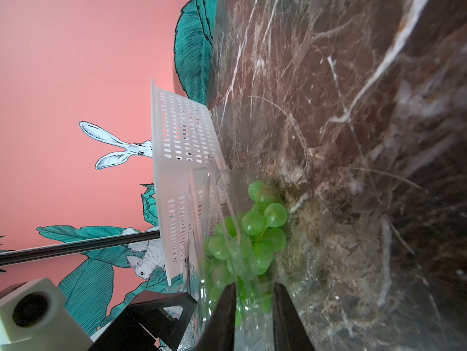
How far ahead along the tool axis is the green grapes from the TCP?
[A] 10 mm [B] 62 mm [C] 18 mm [D] 33 mm
=> B
How far sideways must you move the gripper to be aligned with the green grapes? [millimetres] Roughly is fine.
=> 5 mm right
